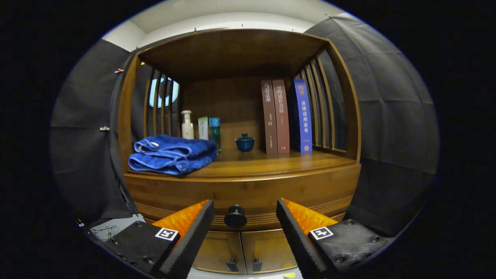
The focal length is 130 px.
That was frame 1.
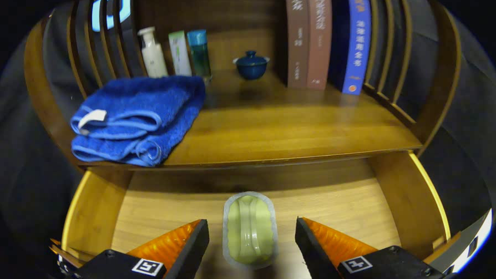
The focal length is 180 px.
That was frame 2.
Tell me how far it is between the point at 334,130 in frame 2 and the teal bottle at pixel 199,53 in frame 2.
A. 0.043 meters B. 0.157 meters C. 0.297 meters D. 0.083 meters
C.
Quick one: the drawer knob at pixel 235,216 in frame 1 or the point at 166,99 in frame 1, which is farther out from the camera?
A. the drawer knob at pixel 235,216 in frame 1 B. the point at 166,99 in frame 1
B.
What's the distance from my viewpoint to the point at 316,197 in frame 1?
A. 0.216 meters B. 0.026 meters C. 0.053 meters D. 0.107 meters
A.
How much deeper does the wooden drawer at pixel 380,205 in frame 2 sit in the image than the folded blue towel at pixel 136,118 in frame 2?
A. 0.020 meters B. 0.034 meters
B.
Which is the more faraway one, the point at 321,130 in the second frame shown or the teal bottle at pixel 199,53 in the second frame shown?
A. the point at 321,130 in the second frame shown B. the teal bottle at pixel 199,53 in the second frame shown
B.
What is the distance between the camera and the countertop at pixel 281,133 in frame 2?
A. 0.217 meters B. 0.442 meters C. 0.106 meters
A.
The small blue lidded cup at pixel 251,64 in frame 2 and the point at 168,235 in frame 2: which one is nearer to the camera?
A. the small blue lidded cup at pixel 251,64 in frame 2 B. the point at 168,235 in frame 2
B.
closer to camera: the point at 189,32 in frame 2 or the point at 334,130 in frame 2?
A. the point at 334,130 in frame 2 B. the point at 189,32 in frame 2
A.
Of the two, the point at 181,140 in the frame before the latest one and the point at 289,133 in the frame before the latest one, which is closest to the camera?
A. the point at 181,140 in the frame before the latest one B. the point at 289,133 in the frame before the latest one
A.
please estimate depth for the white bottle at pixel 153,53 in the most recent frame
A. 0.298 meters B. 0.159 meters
A.
